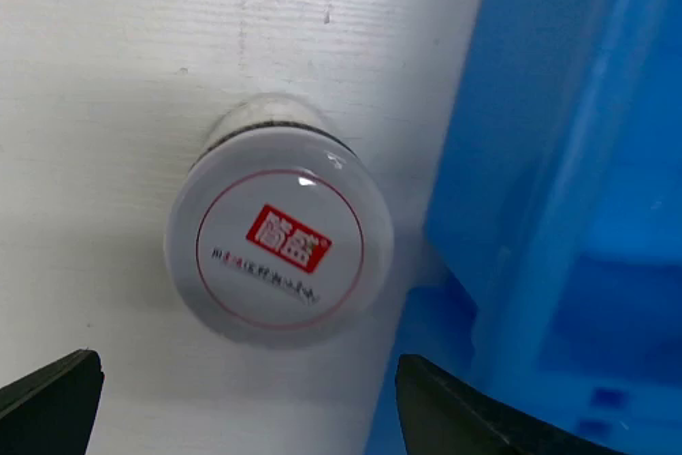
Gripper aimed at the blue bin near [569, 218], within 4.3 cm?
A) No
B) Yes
A) No
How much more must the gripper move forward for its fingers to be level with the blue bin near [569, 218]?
10 mm
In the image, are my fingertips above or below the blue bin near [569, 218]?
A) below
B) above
A) below
